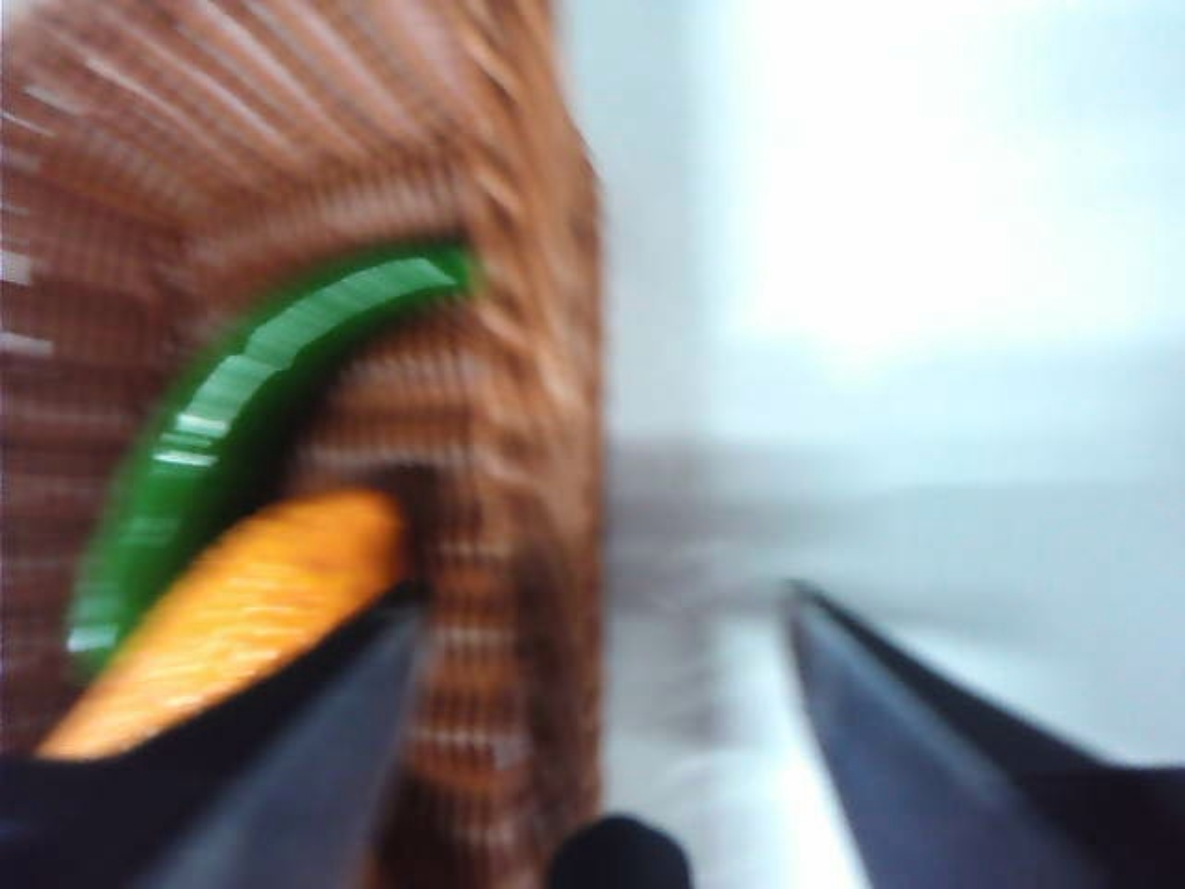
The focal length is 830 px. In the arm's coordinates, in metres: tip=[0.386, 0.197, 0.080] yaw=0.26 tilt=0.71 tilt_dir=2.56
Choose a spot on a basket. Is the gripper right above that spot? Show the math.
Basket: pixel (204, 149)
Spot straight below the gripper: (606, 603)
Error right in the image: about -0.133 m
Error up in the image: about 0.115 m
Image right, in the arm's axes = (cos(yaw), sin(yaw)) = (cos(0.26), sin(0.26)) = (0.966, 0.257)
Image up, in the arm's axes = (-sin(yaw), cos(yaw)) = (-0.257, 0.966)
Move = error right * image right + error up * image up = -0.133 * (0.966, 0.257) + 0.115 * (-0.257, 0.966) = (-0.158, 0.077) m
Goal = tip + move = (0.386, 0.197) + (-0.158, 0.077) = (0.228, 0.274) m
Length of the move = sqrt((-0.158)^2 + 0.077^2) = 0.176 m
Lined up (within 0.02 m)? 0.176 >= 0.02, so no
